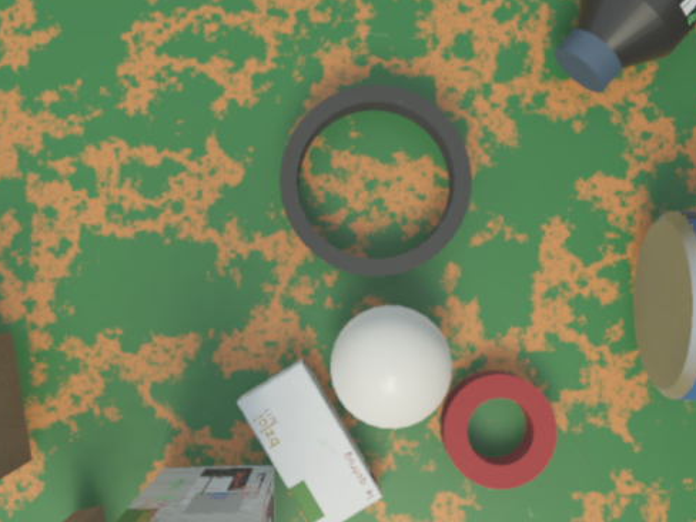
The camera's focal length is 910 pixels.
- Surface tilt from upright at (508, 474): 90 degrees
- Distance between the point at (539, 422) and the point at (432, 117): 0.15 m
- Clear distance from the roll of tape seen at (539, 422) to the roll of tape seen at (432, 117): 0.06 m
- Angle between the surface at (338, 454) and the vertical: 90 degrees
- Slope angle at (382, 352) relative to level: 21 degrees
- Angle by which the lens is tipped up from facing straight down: 1 degree
